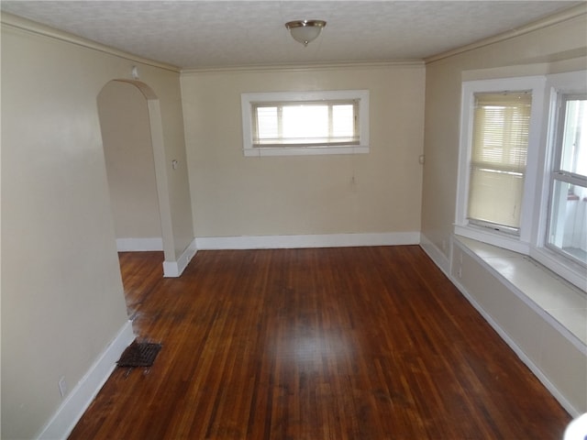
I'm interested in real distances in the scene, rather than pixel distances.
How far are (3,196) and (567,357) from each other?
3271 millimetres

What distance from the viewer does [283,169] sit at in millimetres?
5539

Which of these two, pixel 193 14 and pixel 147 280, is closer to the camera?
pixel 193 14

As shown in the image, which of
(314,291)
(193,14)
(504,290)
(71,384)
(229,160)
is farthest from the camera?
(229,160)

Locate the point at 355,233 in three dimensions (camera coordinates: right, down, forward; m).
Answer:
(0.85, 0.18, 5.76)

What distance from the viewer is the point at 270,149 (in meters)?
5.46

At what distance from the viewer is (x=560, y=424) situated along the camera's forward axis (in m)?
2.47

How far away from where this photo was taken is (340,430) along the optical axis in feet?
8.24

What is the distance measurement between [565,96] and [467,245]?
5.10 ft

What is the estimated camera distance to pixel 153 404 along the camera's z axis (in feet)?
9.13

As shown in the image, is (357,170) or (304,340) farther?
(357,170)

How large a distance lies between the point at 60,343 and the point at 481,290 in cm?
334

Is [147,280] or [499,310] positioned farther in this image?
[147,280]

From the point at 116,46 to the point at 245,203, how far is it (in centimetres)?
282

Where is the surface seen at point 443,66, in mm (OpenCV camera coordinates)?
(1632, -1672, 4570)

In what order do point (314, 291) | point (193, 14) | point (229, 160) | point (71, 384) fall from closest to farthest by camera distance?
point (193, 14) < point (71, 384) < point (314, 291) < point (229, 160)

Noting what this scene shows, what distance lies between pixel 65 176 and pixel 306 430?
2.15m

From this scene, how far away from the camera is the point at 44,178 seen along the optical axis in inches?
94.7

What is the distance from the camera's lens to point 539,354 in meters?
2.87

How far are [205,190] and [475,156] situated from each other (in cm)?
332

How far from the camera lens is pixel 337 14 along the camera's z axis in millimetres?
2303

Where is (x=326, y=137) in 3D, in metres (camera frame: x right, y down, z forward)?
(0.44, -1.07, 5.48)

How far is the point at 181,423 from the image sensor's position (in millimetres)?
2613
